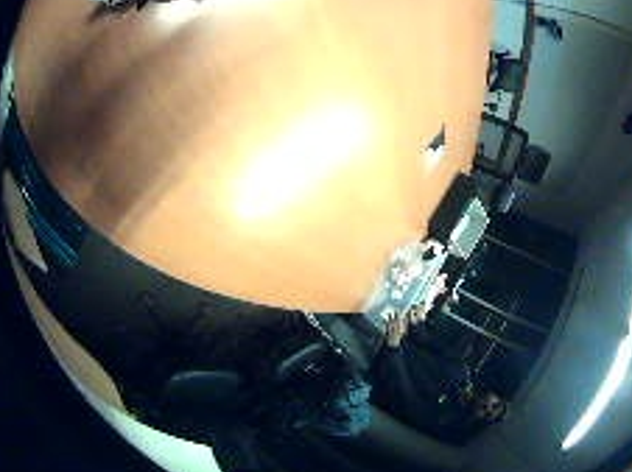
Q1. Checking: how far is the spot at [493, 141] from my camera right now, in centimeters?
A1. 218.8 cm

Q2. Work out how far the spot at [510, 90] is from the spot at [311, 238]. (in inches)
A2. 113.9 in

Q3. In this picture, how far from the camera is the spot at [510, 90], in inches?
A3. 51.9 in

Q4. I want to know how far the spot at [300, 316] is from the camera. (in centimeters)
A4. 213.8 cm

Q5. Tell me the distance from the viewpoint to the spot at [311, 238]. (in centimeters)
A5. 46.5 cm

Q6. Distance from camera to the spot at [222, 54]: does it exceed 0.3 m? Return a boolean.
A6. false

